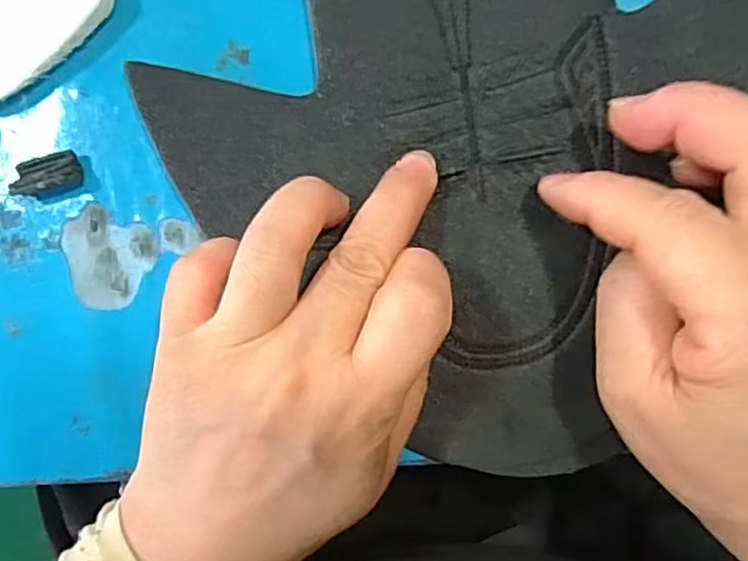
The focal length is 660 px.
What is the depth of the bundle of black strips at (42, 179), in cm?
22.7
